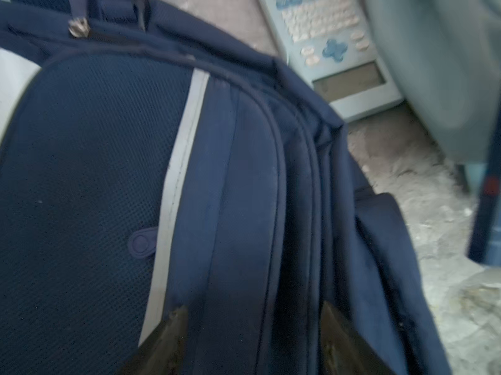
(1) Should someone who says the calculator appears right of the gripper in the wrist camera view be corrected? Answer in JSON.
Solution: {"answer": "no"}
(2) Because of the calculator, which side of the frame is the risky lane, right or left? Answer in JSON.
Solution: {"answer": "right"}
